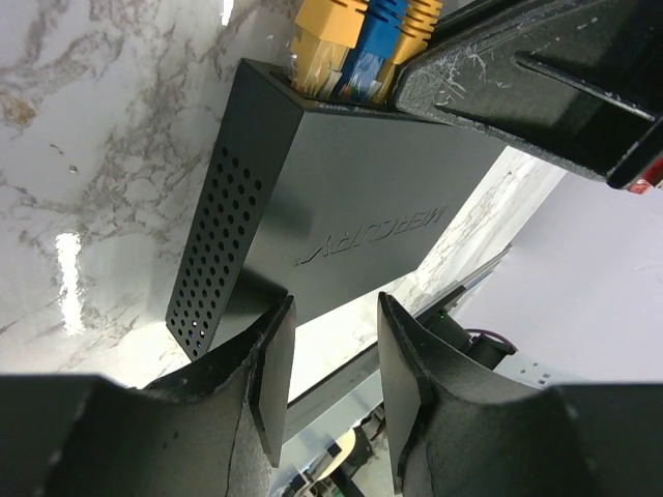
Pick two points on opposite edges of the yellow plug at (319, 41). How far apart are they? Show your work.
Physical span ≈ 1.3 cm
Edge pixels: (296, 34), (347, 50)
Span in pixels = √((347 − 296)² + (50 − 34)²) = 53 px
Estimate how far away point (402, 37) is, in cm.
11.0
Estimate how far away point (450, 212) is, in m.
0.218
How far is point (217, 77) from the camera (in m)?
0.097
